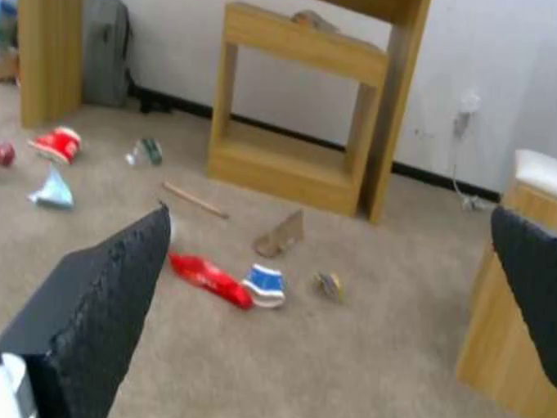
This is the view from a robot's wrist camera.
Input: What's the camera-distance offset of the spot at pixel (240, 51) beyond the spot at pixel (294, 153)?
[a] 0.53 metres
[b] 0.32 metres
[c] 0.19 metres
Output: [b]
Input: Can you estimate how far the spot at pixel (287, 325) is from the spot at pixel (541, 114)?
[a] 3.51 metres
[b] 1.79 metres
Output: [b]
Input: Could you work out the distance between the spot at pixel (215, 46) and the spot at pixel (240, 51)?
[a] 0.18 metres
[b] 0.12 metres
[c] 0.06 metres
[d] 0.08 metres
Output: [b]
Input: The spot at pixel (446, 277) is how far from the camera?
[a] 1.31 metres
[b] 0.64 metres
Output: [a]
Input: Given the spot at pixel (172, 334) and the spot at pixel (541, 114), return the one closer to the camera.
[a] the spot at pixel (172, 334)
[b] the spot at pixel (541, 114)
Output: [a]
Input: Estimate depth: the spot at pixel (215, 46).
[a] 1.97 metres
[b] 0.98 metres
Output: [a]
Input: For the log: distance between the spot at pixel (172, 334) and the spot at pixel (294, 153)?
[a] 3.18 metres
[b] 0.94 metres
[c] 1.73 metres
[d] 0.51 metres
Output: [b]
